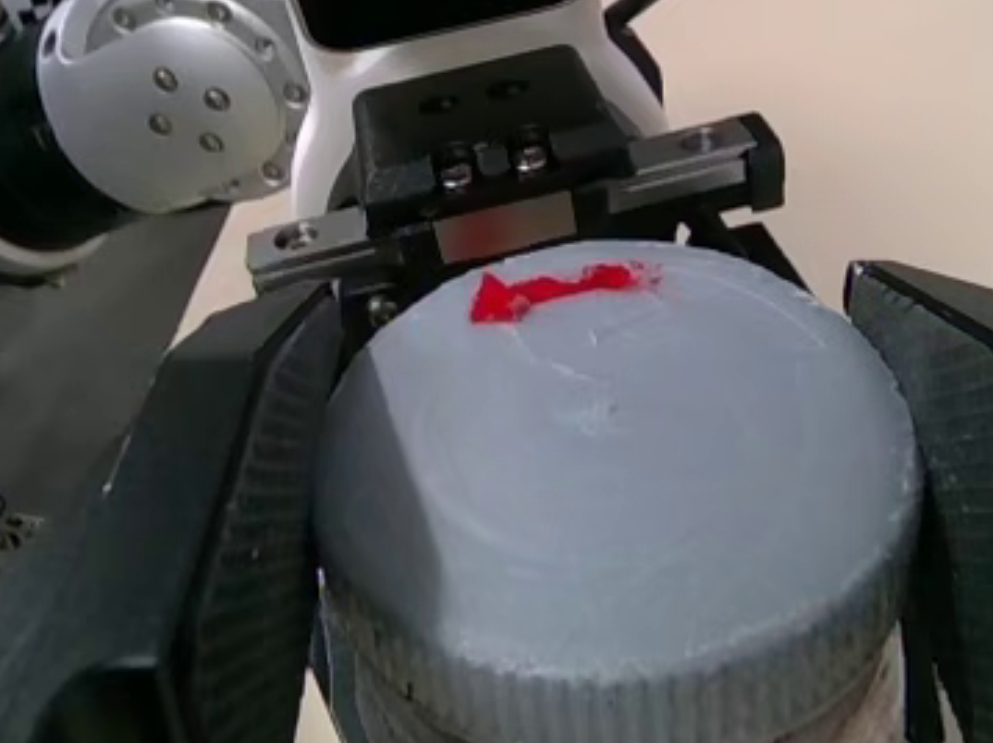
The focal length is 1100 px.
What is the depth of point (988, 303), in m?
0.09
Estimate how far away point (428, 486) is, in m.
0.08
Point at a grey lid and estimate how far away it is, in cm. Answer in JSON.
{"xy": [614, 517], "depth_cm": 7.7}
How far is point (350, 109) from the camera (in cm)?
16.4
